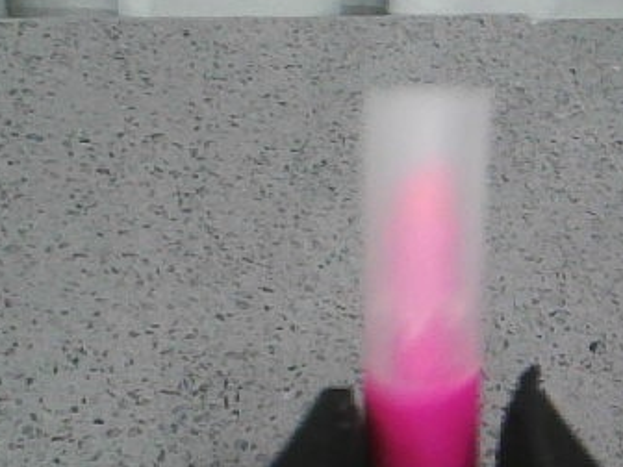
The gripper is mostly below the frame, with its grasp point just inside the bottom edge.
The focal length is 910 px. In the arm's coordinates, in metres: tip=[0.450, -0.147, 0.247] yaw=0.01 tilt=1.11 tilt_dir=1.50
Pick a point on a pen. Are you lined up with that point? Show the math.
Pen: pixel (427, 401)
Where the gripper would land, going straight down: (433, 454)
Error right in the image ≈ -0.004 m
Error up in the image ≈ -0.001 m
Image right, in the arm's axes = (cos(yaw), sin(yaw)) = (cos(0.01), sin(0.01)) = (1.000, 0.010)
Image up, in the arm's axes = (-sin(yaw), cos(yaw)) = (-0.010, 1.000)
Move = error right × image right + error up × image up = -0.004 × (1.000, 0.010) + (-0.001) × (-0.010, 1.000) = (-0.004, -0.001) m
Goal = tip + move = (0.450, -0.147) + (-0.004, -0.001) = (0.446, -0.148) m
Distance to move = √((-0.004)² + (-0.001)²) = 0.004 m
Lined up (within 0.02 m)? 0.004 < 0.02, so yes
